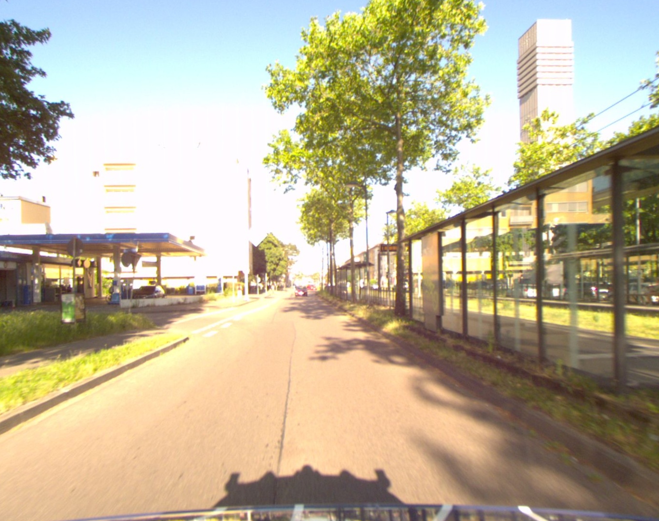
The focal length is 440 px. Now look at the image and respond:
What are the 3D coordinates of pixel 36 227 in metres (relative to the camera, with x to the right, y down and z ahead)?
(-42.83, -4.71, 61.22)

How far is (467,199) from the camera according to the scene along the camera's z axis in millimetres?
38992

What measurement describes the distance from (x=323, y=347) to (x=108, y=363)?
5315mm

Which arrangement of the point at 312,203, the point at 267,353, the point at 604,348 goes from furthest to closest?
the point at 312,203
the point at 267,353
the point at 604,348

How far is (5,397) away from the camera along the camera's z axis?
5.57 metres

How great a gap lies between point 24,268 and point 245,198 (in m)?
34.3

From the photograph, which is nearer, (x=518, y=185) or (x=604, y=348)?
(x=604, y=348)

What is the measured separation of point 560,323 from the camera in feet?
51.9

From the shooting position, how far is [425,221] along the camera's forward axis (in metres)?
51.3

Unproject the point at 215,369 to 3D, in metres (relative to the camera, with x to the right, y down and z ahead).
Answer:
(-2.34, 2.21, 8.66)

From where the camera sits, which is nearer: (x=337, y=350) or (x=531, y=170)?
(x=337, y=350)

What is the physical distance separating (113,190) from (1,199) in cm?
1688

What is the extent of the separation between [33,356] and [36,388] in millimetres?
4373

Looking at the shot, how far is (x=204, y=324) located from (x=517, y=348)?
1405cm

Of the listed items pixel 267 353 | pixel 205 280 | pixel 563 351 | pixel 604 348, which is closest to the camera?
pixel 563 351

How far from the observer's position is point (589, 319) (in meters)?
17.3

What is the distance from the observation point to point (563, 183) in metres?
5.31

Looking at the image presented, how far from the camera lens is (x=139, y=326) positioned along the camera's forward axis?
15119 mm

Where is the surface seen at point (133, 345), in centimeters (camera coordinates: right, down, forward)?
(-522, 225, 1112)

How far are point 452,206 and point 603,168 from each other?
131ft

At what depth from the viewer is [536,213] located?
5823 mm

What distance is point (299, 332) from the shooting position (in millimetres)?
14784

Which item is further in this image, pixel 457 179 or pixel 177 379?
pixel 457 179
